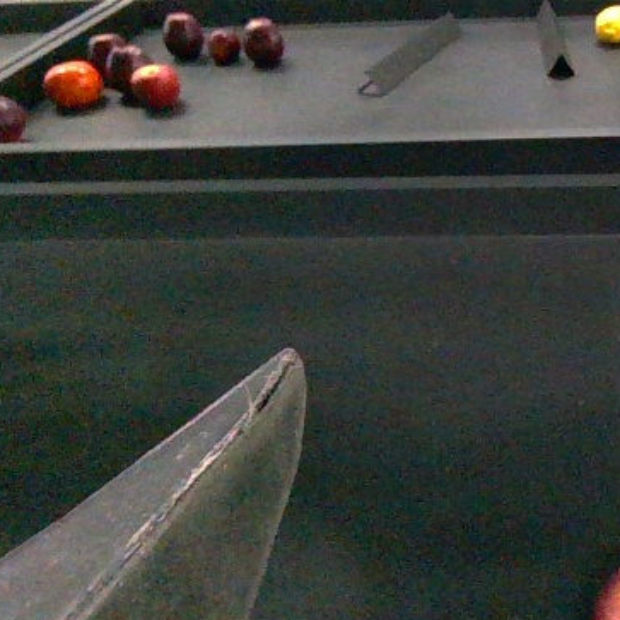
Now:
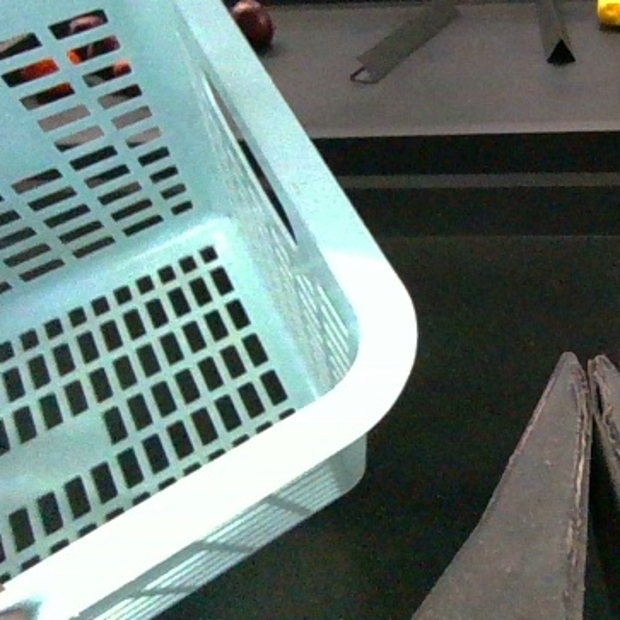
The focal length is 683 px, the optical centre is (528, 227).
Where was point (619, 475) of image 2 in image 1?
on the gripper
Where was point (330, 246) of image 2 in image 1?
moved
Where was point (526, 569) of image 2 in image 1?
on the gripper
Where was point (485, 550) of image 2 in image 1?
on the gripper
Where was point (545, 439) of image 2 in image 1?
on the gripper
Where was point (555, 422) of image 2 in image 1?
on the gripper
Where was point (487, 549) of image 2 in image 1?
on the gripper
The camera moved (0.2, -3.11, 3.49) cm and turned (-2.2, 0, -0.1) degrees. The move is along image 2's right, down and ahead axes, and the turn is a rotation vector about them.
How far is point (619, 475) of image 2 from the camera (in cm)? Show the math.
Same point in image 1: it moves with the camera, so can't triangulate
Estimated depth ≈ 7.6 cm
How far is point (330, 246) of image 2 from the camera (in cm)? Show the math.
Same point in image 1: it moved, so can't triangulate
Estimated depth ≈ 22.0 cm
